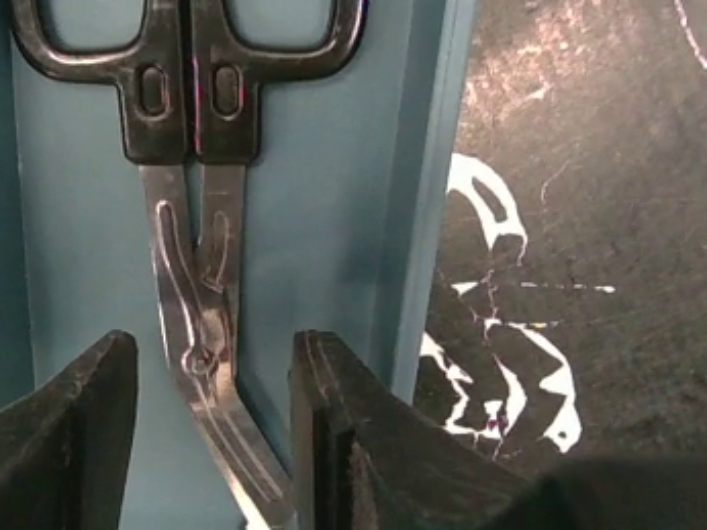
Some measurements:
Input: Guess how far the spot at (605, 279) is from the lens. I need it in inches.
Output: About 6.7 in.
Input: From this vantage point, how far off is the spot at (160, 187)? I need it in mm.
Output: About 150 mm.
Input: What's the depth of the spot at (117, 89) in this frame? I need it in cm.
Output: That's 14.0 cm.
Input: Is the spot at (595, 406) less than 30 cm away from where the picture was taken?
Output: yes
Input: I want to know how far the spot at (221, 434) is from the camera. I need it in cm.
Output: Maybe 17.4 cm.
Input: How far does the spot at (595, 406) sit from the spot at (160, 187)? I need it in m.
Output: Best guess: 0.105 m.
